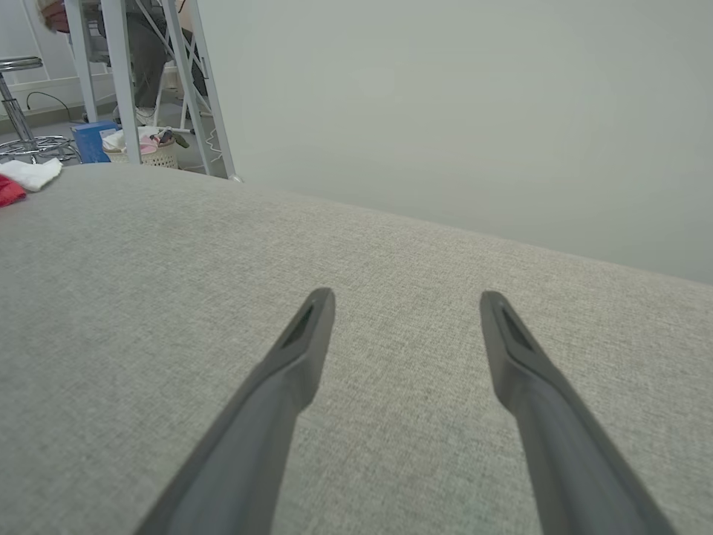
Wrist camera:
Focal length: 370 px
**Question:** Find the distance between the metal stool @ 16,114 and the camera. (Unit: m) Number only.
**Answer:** 1.562

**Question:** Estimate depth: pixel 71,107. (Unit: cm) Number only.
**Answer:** 261.4

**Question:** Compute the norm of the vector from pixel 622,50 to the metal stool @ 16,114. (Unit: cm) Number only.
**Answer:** 210.2

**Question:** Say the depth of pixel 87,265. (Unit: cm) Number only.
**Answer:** 24.2

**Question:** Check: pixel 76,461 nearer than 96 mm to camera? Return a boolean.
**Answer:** false

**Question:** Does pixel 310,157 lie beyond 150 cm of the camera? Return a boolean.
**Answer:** false

